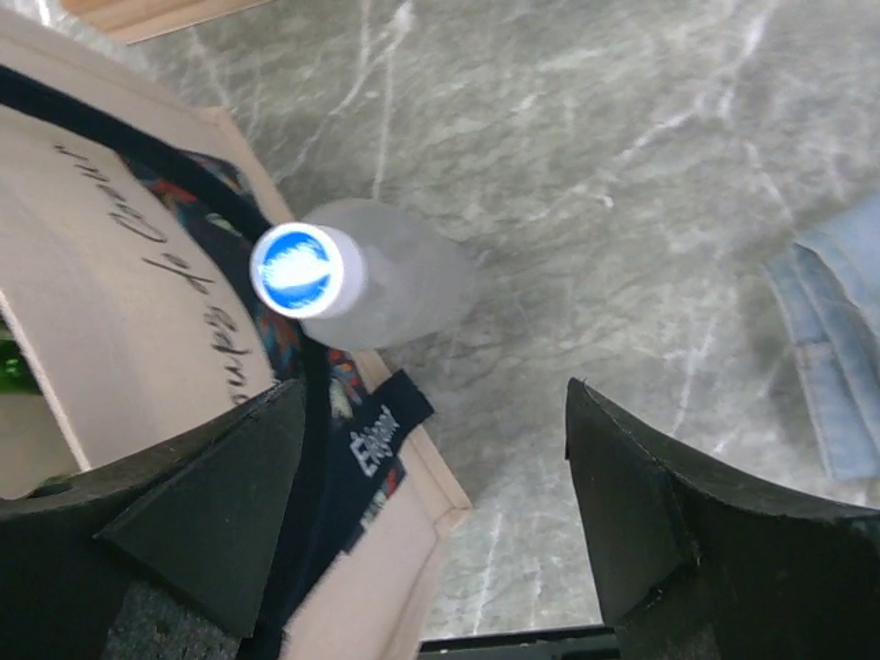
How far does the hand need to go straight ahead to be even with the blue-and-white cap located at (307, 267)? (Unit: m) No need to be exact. 0.04 m
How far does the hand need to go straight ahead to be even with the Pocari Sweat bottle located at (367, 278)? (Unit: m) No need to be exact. 0.05 m
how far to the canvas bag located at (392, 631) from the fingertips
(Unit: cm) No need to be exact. 15 cm
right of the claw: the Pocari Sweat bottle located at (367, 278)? no
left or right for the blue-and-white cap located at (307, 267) left
